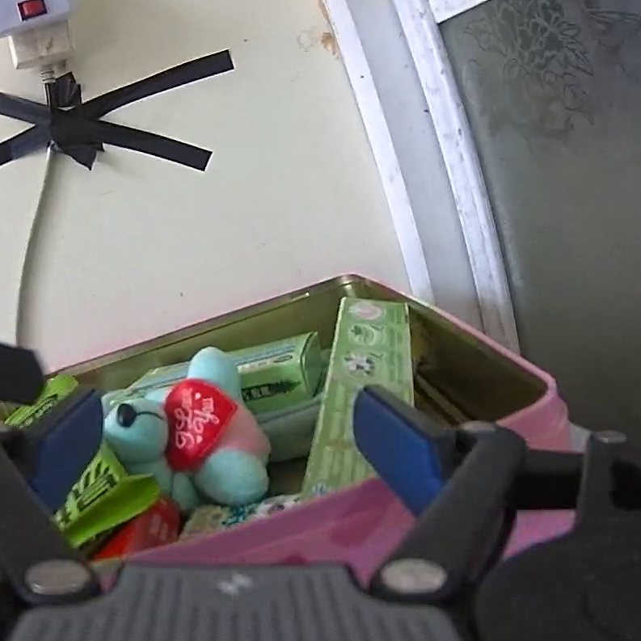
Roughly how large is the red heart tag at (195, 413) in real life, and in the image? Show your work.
Real span ≈ 4.3 cm
Edges: (167, 461), (212, 385)
Span in the image = sqrt((212 - 167)^2 + (461 - 385)^2) = 88 px
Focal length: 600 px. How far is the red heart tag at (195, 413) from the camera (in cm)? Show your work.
Depth = focal length * real span / span in the image = 600 * 4.3 / 88 = 29.3 cm
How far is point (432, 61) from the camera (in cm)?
46.6
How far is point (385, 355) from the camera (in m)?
0.284
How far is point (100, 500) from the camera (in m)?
0.224
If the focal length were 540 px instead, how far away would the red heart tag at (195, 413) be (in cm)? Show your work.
Depth = focal length * real span / span in the image = 540 * 4.3 / 88 = 26.4 cm
